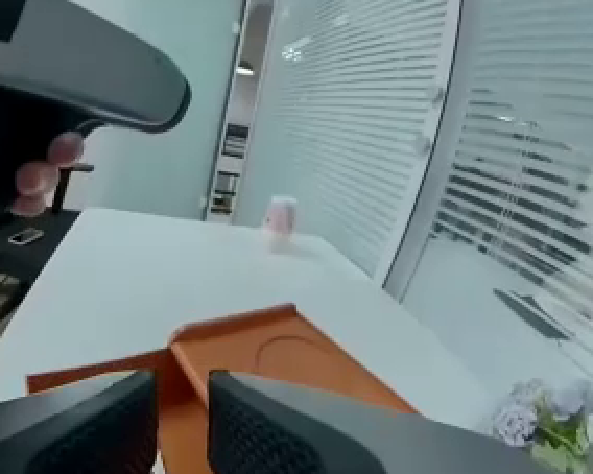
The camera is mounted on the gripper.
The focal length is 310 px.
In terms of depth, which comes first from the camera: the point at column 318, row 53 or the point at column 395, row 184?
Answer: point at column 395, row 184
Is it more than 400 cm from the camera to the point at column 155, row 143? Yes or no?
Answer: no
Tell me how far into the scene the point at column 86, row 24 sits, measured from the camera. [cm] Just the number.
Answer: 6.0
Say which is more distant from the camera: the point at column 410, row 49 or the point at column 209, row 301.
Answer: point at column 410, row 49
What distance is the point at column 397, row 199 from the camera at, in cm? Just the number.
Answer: 64.9
